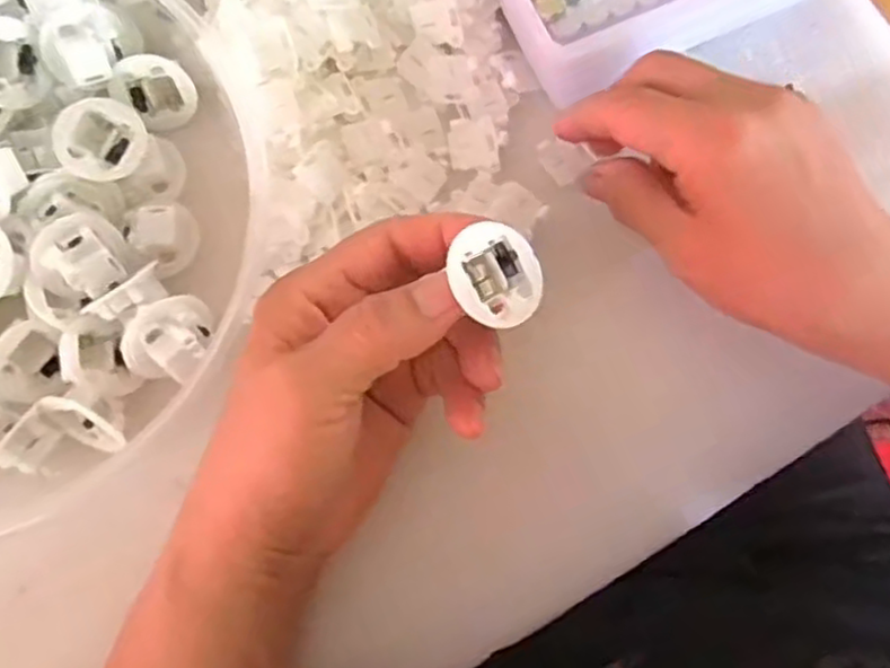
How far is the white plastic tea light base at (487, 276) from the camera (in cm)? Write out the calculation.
Opposite edges: (495, 221), (495, 331)
Real span ≈ 3.4 cm
Apparent span = 331 - 221 = 110 px
Focal length ≈ 770 px
Depth = focal length · real span / apparent span = 770 · 3.4 / 110 = 23.8 cm
